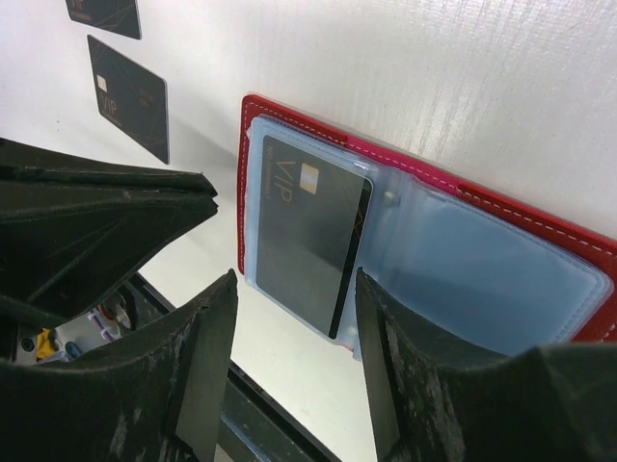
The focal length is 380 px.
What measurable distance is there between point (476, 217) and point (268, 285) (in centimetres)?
11.3

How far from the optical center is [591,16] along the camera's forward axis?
0.086 meters

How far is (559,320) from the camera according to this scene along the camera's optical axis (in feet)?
0.366

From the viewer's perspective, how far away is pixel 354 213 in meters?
0.142

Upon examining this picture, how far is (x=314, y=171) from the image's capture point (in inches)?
5.79

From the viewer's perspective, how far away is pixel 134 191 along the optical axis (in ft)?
0.485

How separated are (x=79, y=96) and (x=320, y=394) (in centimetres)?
27.5

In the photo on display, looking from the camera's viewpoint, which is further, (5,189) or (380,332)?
(5,189)

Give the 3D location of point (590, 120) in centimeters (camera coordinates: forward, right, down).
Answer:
(9.4, 7.0, -2.8)

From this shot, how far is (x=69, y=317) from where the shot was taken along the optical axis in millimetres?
158

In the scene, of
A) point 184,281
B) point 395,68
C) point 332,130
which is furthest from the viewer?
point 184,281

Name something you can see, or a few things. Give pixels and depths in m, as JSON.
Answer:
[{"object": "table", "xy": [434, 77], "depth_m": 0.114}, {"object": "open card holder", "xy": [501, 260], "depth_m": 0.114}, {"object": "black card", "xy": [304, 236], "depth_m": 0.165}]

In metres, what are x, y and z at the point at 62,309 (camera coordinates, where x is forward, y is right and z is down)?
(0.156, -0.104, 0.032)

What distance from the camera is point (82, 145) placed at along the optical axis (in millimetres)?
315

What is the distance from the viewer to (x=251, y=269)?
0.200 metres

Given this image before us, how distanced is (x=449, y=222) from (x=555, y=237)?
2.9cm

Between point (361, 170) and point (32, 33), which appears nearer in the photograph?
point (361, 170)

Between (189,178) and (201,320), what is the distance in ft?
0.270
